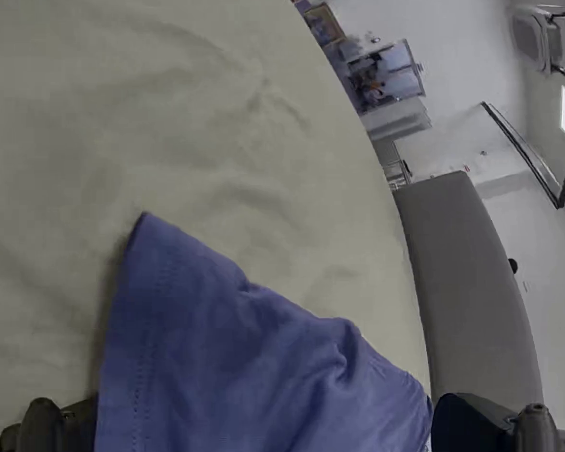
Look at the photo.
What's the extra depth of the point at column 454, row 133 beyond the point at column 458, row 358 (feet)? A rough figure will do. about 21 feet
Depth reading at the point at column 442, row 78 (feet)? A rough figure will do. about 20 feet
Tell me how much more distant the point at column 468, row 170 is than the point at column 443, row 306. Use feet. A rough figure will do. about 21 feet
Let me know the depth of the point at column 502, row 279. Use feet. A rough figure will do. about 3 feet
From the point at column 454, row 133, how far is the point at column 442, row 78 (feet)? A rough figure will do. about 6 feet
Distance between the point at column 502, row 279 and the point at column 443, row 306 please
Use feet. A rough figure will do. about 1 foot
